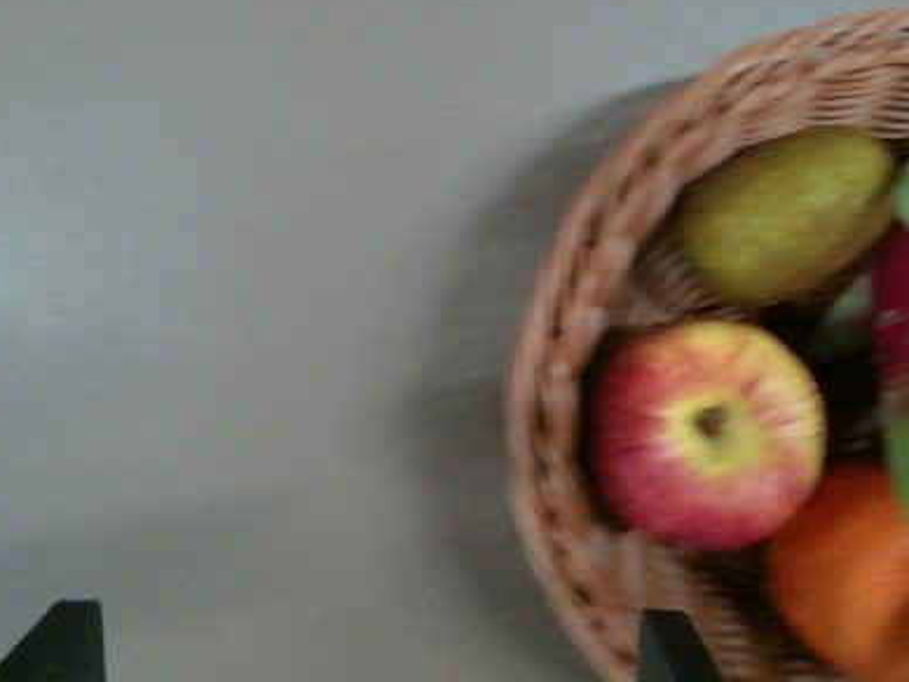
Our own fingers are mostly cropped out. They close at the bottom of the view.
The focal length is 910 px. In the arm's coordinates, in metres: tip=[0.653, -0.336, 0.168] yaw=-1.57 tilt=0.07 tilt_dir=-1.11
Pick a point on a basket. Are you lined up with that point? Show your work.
Basket: at (563, 331)
Going straight down, the gripper lands at: (373, 459)
Offset right in the image ≈ 0.057 m
Offset up in the image ≈ 0.051 m
Image right, in the arm's axes = (cos(yaw), sin(yaw)) = (cos(-1.57), sin(-1.57)) = (0.001, -1.000)
Image up, in the arm's axes = (-sin(yaw), cos(yaw)) = (1.000, 0.001)
Move = offset right × image right + offset up × image up = 0.057 × (0.001, -1.000) + 0.051 × (1.000, 0.001) = (0.051, -0.057) m
Target = tip + move = (0.653, -0.336) + (0.051, -0.057) = (0.704, -0.393) m
Length of the move = √(0.051² + (-0.057)²) = 0.076 m
Lined up (within 0.02 m)? 0.076 ≥ 0.02, so no
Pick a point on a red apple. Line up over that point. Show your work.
Red apple: at (706, 434)
Going straight down, the gripper lands at: (373, 459)
Offset right in the image ≈ 0.099 m
Offset up in the image ≈ 0.019 m
Image right, in the arm's axes = (cos(yaw), sin(yaw)) = (cos(-1.57), sin(-1.57)) = (0.001, -1.000)
Image up, in the arm's axes = (-sin(yaw), cos(yaw)) = (1.000, 0.001)
Move = offset right × image right + offset up × image up = 0.099 × (0.001, -1.000) + 0.019 × (1.000, 0.001) = (0.019, -0.099) m
Target = tip + move = (0.653, -0.336) + (0.019, -0.099) = (0.672, -0.435) m
Length of the move = √(0.019² + (-0.099)²) = 0.101 m
Already lined up (within 0.02 m)? 0.101 ≥ 0.02, so no
